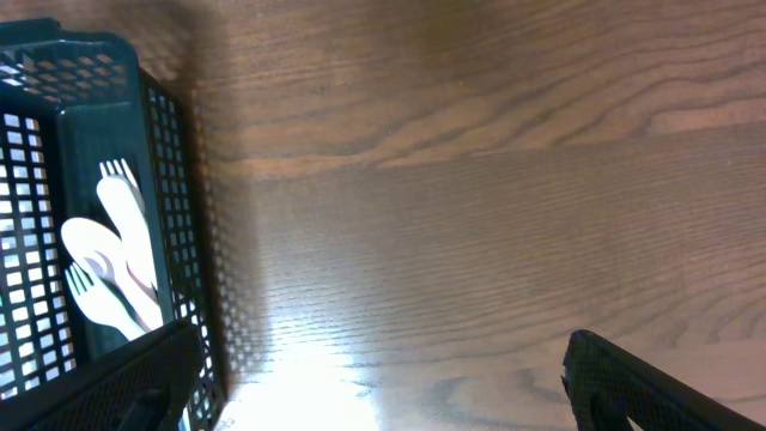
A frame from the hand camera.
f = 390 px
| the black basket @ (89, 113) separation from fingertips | 33 cm |
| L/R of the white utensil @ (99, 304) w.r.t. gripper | left |
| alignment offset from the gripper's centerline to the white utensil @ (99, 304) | 21 cm left and 11 cm down |
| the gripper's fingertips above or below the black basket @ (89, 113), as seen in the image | below |
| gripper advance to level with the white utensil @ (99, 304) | 16 cm |
